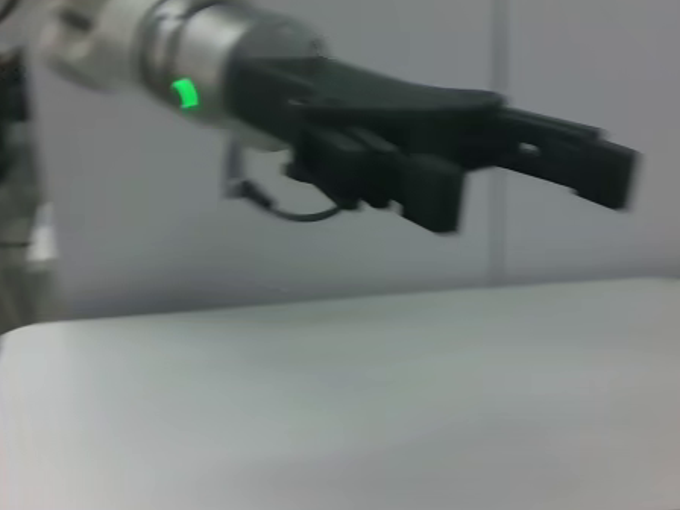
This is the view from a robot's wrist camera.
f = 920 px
Query: which one closer to camera, the pale wall at pixel 653,69 or pixel 295,443?
A) pixel 295,443
B) the pale wall at pixel 653,69
Result: A
Query: How much extra depth does pixel 519,40 have over pixel 301,475?
A) 17.4 cm
B) 9.8 cm
C) 30.8 cm
D) 5.5 cm
Result: C
Query: Out of pixel 535,377 and pixel 506,75, which is closer in?
A) pixel 506,75
B) pixel 535,377
Result: B
Query: Distance from the pale wall at pixel 653,69 to pixel 295,443?
A) 99.9 cm
B) 51.0 cm
Result: B
Query: Of pixel 310,342 and pixel 305,393, which lies nearer to the camera?
A) pixel 305,393
B) pixel 310,342
Result: A
Query: how far between pixel 535,377 and pixel 519,40
A) 9.5 cm
B) 59.8 cm
C) 17.6 cm
D) 32.4 cm
Result: D
